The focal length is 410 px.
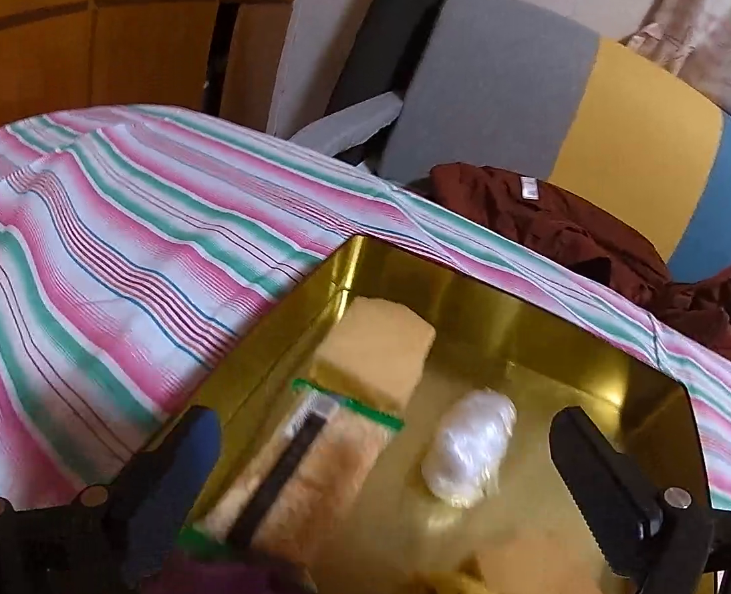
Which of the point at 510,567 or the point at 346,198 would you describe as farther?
the point at 346,198

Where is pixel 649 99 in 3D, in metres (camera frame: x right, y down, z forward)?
(0.650, -0.453, 0.695)

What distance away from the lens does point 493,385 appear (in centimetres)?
26.6

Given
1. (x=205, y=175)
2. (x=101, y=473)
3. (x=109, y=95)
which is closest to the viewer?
(x=101, y=473)

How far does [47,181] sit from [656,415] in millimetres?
552

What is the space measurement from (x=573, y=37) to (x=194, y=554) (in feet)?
3.465

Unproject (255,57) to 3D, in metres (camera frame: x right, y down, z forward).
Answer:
(-0.326, -0.688, 1.014)

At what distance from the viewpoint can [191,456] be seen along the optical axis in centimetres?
9.0

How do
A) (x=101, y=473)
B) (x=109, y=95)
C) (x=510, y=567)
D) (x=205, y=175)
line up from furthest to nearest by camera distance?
1. (x=109, y=95)
2. (x=205, y=175)
3. (x=101, y=473)
4. (x=510, y=567)

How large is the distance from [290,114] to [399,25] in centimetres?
53.3

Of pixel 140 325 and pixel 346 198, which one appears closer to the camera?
pixel 140 325

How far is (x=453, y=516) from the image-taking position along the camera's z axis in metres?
0.189

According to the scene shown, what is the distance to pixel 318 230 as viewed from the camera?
35.9 cm

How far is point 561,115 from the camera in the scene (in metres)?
0.772

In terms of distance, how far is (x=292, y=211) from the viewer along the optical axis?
1.213 feet

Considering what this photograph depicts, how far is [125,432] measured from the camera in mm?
177

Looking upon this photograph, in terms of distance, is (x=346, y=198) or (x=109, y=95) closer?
(x=346, y=198)

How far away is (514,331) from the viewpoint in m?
0.272

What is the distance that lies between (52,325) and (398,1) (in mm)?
1026

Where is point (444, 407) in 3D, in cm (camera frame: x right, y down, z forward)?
(4.8, 6.8, 24.3)

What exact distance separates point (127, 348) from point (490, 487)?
223 millimetres

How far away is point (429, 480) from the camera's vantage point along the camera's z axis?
18.8 centimetres

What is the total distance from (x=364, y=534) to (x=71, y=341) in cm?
20.4
